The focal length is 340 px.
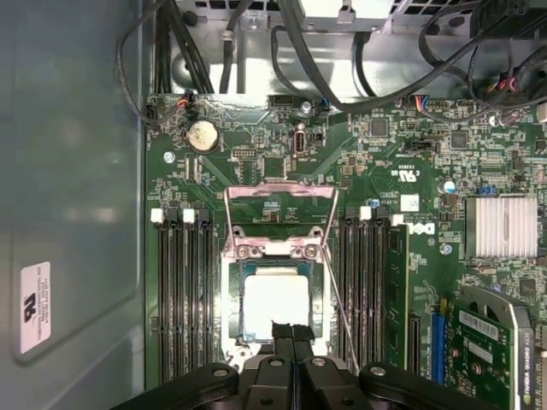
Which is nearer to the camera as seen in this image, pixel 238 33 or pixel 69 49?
pixel 69 49

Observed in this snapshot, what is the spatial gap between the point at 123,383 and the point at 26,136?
0.163m

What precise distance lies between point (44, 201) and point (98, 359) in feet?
0.307

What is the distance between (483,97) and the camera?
238mm

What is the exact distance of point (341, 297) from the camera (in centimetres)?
23.9

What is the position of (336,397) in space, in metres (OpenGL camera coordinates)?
(0.017, -0.050, -0.090)

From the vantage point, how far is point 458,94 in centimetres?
25.7

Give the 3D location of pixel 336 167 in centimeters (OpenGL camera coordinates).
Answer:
(4.6, 3.0, -24.1)

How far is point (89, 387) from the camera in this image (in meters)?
0.166

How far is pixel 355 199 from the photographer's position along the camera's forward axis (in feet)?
0.792

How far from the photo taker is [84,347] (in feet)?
0.525

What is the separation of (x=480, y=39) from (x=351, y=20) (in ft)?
0.374

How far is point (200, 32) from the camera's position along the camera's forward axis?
10.01 inches

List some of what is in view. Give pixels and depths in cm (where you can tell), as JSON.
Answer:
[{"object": "slim wire lever", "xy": [338, 298]}, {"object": "thin metal load plate", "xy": [278, 193]}, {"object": "green motherboard", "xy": [256, 162], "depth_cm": 23.9}, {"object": "cpu", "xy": [274, 308], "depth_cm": 23.1}]

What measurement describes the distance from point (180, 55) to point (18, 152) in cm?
16.9

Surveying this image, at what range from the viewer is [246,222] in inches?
9.39

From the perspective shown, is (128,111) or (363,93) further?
(363,93)

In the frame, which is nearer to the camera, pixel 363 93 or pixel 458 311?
pixel 458 311
